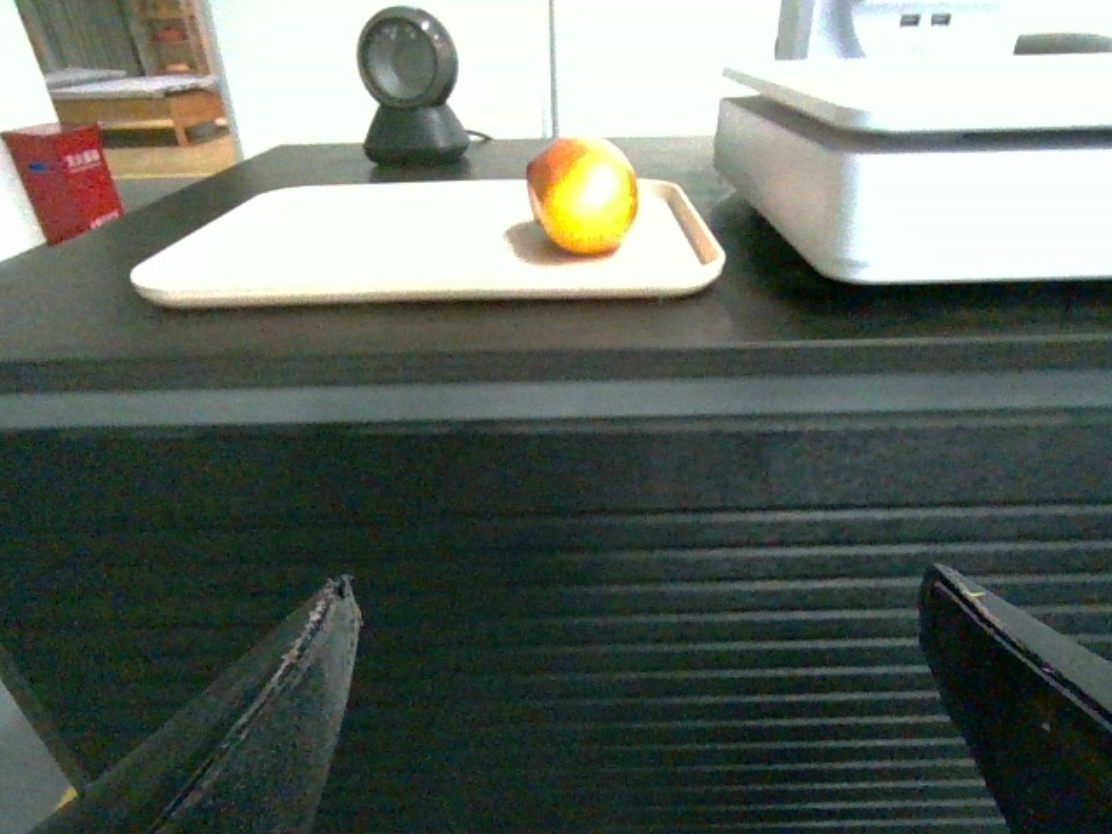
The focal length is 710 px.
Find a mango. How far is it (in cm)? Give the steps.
Location: (581, 197)
Endpoints: (529, 197), (638, 197)
Size in the image = 638 - 529 = 109 px
True size ≈ 6.0 cm
Depth = focal length × true size / size in the image = 710 × 6.0 / 109 = 39.1 cm
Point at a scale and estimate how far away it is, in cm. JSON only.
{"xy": [923, 207], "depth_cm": 29.0}
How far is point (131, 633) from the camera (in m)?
0.374
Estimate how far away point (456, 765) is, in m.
0.412
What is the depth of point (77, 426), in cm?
32.0
